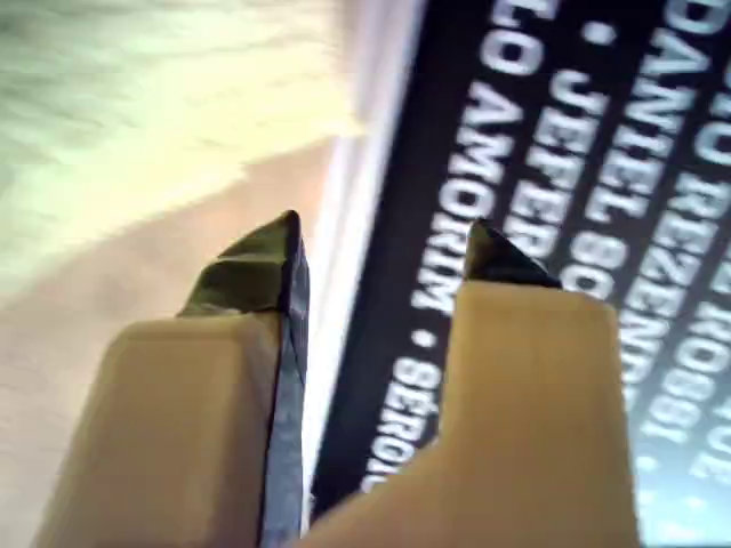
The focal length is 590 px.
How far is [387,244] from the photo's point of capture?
388 millimetres

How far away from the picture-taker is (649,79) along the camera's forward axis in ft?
1.065

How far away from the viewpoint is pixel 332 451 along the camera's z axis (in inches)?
18.01

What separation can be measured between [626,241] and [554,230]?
0.146 feet

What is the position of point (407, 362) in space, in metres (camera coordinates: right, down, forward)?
(0.023, 0.047, 0.418)

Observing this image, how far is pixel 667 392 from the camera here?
15.34 inches

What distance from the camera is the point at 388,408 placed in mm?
435

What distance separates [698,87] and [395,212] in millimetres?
188

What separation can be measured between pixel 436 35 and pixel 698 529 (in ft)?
1.282

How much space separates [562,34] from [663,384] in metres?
0.233

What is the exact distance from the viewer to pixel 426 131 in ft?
1.172

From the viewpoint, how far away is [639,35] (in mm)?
318

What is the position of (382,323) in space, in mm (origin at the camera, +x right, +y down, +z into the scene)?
(5, 19, 410)

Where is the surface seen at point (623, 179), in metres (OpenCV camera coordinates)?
(0.148, -0.070, 0.347)

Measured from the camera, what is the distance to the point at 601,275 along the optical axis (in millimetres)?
370

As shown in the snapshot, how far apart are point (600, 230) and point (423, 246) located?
111 millimetres

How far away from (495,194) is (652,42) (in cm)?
11.9

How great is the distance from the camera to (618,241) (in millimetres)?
361
